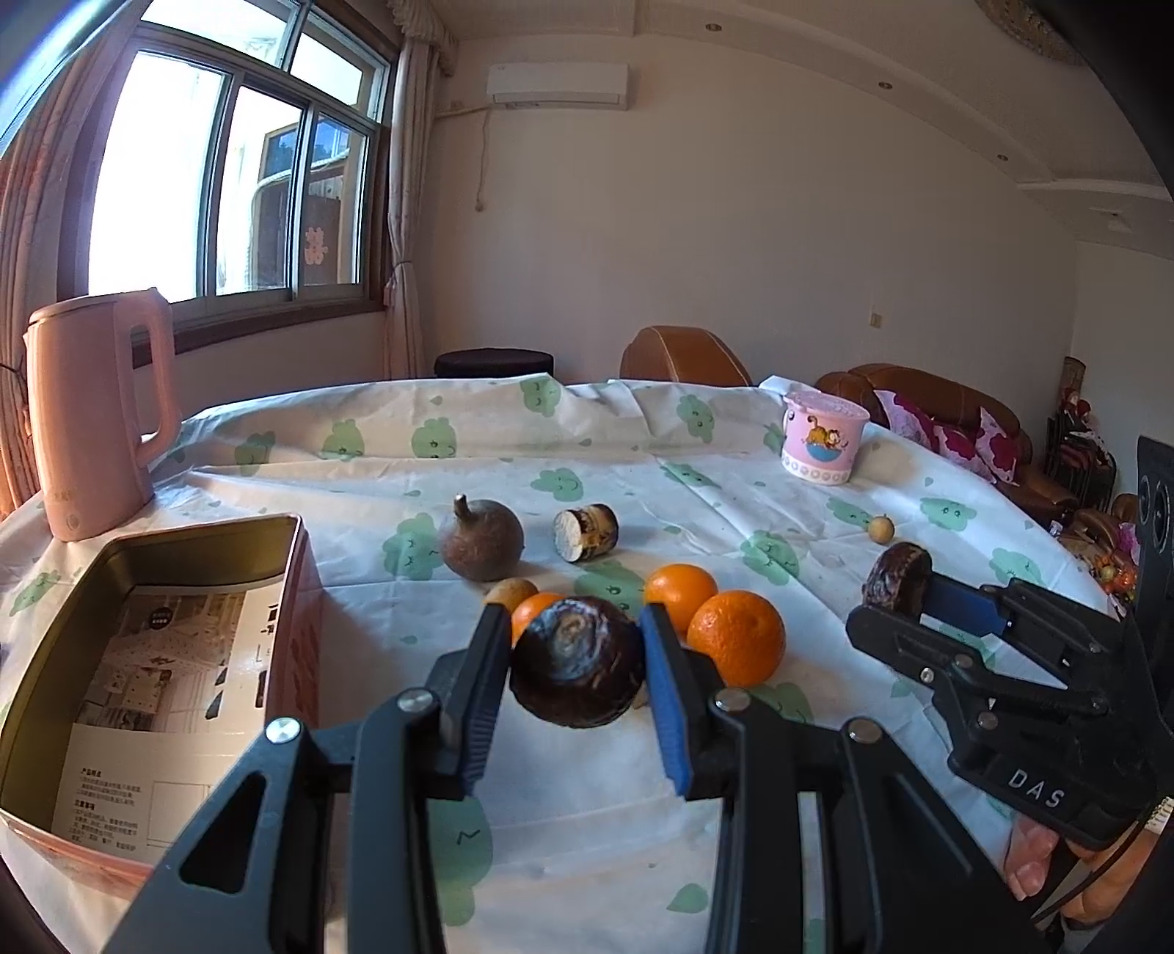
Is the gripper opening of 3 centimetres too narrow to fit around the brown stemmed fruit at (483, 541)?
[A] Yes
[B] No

A

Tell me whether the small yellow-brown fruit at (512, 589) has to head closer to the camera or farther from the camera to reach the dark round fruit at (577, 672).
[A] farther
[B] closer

B

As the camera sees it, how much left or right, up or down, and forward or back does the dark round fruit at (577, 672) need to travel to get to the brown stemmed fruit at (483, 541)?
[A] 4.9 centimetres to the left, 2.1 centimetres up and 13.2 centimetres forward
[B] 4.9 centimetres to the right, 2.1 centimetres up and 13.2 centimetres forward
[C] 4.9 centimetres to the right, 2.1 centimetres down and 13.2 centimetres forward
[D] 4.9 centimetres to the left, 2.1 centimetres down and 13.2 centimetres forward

A

